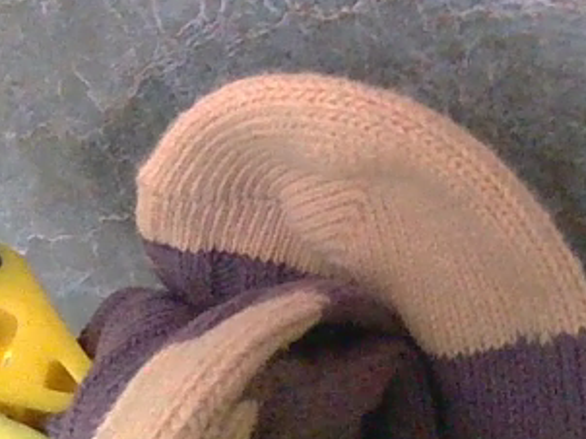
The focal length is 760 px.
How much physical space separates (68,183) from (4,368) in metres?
0.07

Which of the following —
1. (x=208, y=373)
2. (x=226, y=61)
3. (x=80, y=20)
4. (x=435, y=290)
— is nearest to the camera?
(x=208, y=373)

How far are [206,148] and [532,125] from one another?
0.144 ft

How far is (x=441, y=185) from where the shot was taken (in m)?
0.09

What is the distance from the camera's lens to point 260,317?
0.264 feet

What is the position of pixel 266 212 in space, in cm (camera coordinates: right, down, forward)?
(-0.3, -0.1, 10.5)

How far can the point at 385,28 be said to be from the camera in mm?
115

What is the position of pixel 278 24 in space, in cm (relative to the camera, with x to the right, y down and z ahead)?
(-0.2, -3.3, 12.9)

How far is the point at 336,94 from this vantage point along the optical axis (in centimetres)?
8.7

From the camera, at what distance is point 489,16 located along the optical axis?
4.04 inches

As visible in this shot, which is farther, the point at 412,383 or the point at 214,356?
the point at 412,383

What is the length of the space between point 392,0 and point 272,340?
0.06m

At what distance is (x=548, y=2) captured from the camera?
97 mm

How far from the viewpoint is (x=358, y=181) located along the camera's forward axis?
9.3 cm

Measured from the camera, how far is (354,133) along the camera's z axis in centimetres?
8.7

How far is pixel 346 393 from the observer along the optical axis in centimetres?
8.9

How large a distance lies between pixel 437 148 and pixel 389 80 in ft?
0.11

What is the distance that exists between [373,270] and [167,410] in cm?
3.8

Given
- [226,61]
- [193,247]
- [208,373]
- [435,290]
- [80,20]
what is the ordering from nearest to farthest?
[208,373] → [435,290] → [193,247] → [226,61] → [80,20]

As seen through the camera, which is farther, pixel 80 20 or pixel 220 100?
pixel 80 20

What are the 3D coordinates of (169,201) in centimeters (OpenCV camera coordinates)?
(-1.7, -0.3, 11.0)

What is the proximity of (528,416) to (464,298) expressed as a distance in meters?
0.02

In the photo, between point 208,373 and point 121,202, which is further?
point 121,202
